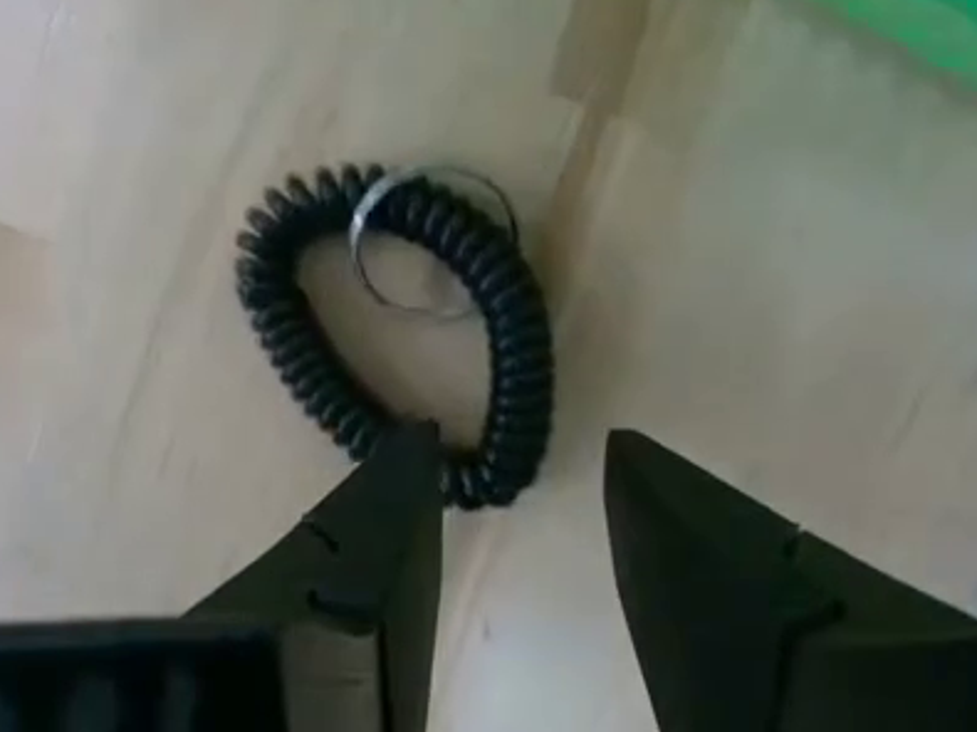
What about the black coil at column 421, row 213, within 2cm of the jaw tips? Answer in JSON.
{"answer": false}
